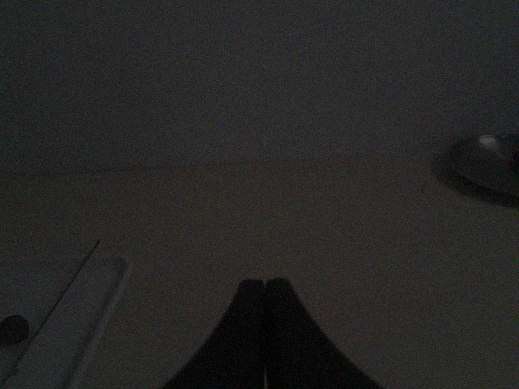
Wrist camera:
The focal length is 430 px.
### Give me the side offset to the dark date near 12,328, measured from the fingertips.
20.8 centimeters to the left

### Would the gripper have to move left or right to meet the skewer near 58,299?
left

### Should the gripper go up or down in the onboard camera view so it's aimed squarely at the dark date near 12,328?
down

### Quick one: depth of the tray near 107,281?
43.7 centimeters

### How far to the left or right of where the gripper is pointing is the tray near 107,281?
15.4 centimeters to the left

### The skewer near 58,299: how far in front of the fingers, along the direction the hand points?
25.5 centimeters

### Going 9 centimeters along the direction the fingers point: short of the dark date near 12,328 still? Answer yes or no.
yes

